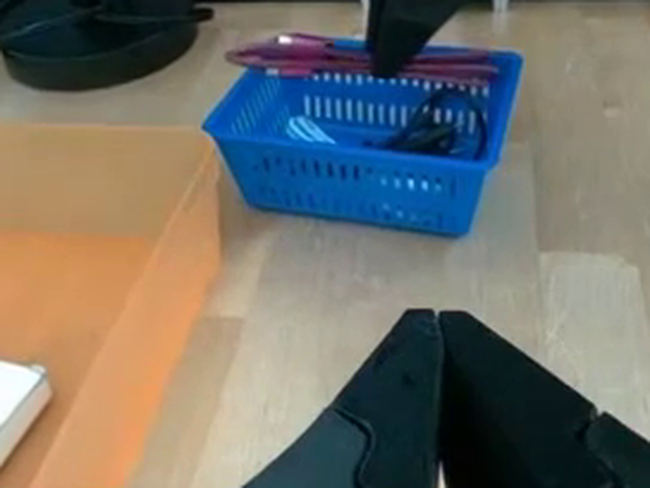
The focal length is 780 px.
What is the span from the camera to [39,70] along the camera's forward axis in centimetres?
55.9

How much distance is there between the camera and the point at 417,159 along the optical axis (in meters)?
0.373

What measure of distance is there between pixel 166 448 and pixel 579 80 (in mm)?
366

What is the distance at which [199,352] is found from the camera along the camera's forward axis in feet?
1.192

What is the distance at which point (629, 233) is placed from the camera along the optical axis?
401 mm

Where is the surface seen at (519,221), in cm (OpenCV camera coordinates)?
(10.5, -1.2, 41.4)

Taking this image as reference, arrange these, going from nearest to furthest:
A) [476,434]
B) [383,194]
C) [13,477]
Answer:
[476,434]
[13,477]
[383,194]

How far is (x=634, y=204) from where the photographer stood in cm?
41.7

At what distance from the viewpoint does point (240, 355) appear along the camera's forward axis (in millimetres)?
360

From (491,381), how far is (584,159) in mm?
399

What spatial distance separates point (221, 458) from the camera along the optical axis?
1.049ft

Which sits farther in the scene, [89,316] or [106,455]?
[89,316]

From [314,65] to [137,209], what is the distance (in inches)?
5.45

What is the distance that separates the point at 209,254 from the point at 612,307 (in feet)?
0.646

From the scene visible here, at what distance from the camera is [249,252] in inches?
16.28

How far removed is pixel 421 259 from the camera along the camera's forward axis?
1.305ft

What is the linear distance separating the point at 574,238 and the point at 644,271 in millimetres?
39

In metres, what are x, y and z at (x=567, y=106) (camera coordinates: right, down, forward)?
(0.158, -0.089, 0.495)

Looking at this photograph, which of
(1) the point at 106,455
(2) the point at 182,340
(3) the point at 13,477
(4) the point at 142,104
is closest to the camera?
(1) the point at 106,455

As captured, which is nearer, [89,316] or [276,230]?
[89,316]

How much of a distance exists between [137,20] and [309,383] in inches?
13.74

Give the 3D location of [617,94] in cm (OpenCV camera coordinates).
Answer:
(19.4, -9.9, 50.3)

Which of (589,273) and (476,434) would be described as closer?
(476,434)
